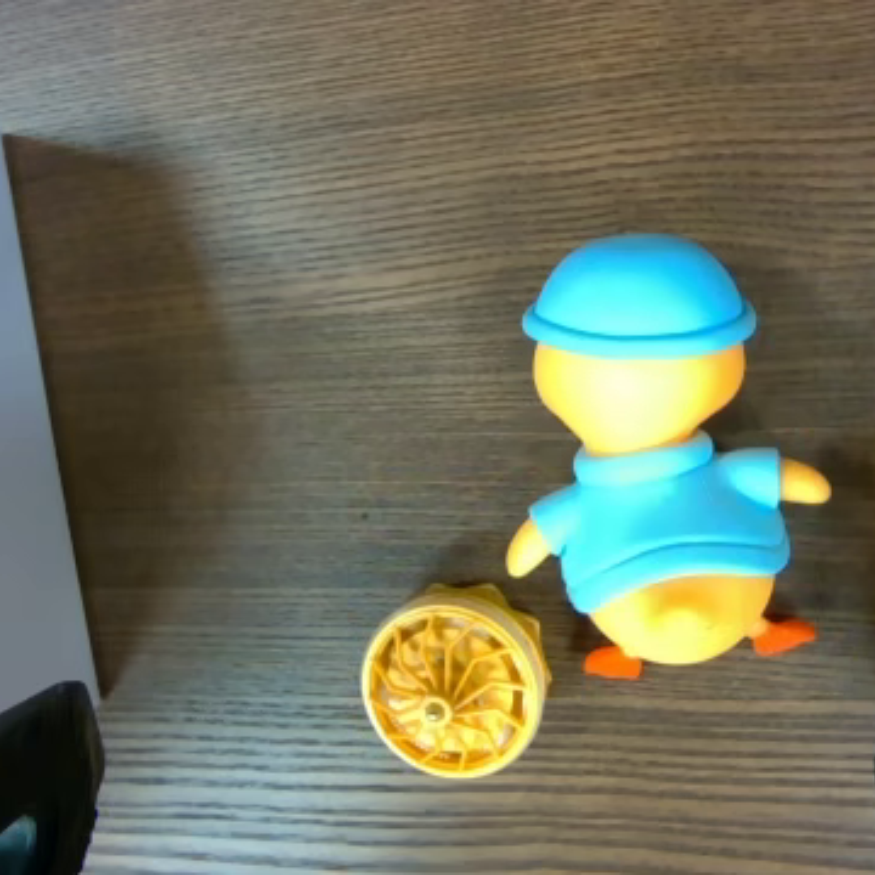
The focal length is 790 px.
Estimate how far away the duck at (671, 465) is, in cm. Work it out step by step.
True size ≈ 9.5 cm
Endpoints: (658, 661), (688, 241)
Size in pixels = √((688 - 658)² + (661 - 241)²) = 421 px
Depth = focal length × true size / size in pixels = 790 × 9.5 / 421 = 17.8 cm
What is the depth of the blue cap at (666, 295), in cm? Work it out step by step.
True size ≈ 4.5 cm
Endpoints: (540, 295), (740, 295)
Size in pixels = 740 - 540 = 200 px
Depth = focal length × true size / size in pixels = 790 × 4.5 / 200 = 17.8 cm
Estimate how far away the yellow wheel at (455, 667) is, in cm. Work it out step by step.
True size ≈ 5.1 cm
Endpoints: (455, 589), (455, 776)
Size in pixels = 776 - 589 = 187 px
Depth = focal length × true size / size in pixels = 790 × 5.1 / 187 = 21.5 cm
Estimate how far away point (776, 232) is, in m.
0.21
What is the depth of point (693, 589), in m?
0.17
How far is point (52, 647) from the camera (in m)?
0.24
